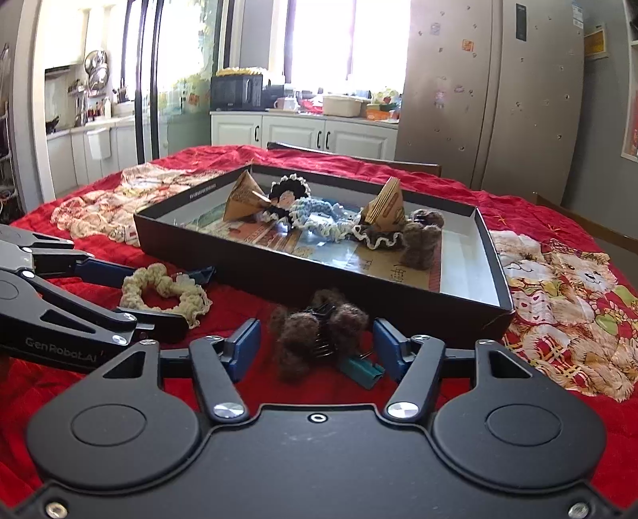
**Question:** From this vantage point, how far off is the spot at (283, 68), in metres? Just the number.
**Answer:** 2.057

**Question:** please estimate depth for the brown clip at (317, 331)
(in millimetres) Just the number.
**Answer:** 139

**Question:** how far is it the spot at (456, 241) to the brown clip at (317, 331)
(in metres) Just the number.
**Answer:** 0.244

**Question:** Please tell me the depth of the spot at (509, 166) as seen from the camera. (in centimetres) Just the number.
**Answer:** 114.6

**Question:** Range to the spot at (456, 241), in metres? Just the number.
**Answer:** 0.315

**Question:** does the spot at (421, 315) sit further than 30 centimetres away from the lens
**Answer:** no

